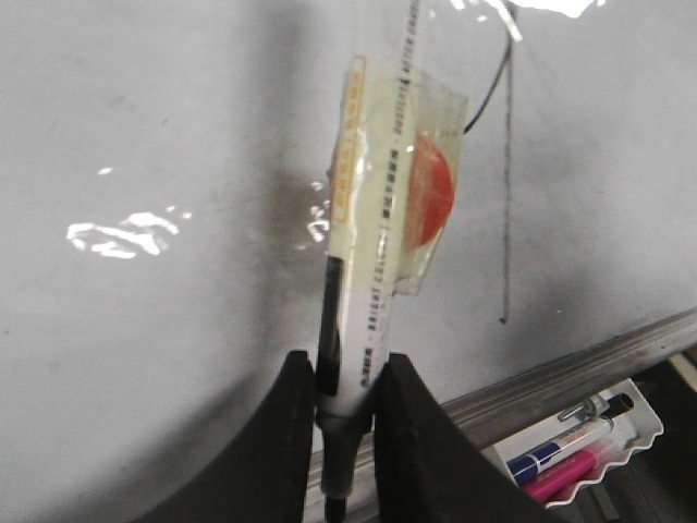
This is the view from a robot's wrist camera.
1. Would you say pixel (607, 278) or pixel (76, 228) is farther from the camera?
pixel (607, 278)
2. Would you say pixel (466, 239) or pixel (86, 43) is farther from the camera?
pixel (466, 239)
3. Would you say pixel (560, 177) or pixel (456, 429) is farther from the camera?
pixel (560, 177)
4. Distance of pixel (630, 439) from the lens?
approx. 18.7 inches
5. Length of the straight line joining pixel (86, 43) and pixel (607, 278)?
approx. 8.6 inches
